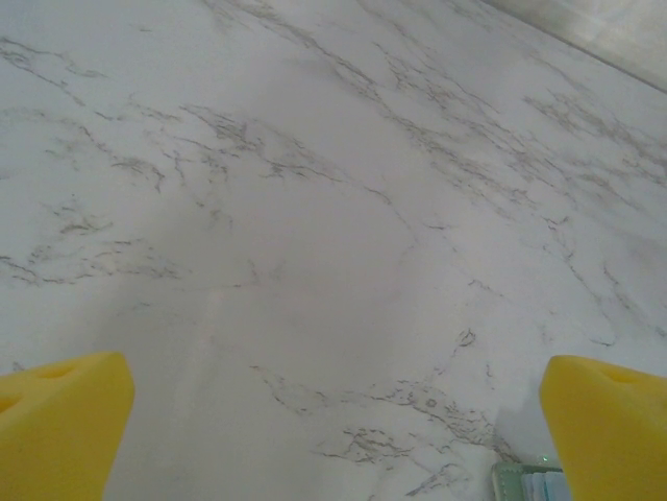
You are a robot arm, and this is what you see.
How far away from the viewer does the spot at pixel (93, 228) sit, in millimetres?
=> About 178 millimetres.
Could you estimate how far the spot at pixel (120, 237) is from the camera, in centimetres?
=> About 18.0 centimetres.
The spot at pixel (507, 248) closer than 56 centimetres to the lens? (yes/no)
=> Yes.
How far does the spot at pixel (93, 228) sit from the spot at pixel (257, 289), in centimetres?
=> About 7.7 centimetres.
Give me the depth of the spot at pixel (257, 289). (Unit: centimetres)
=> About 19.1 centimetres.
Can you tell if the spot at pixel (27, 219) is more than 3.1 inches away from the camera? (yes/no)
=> Yes.
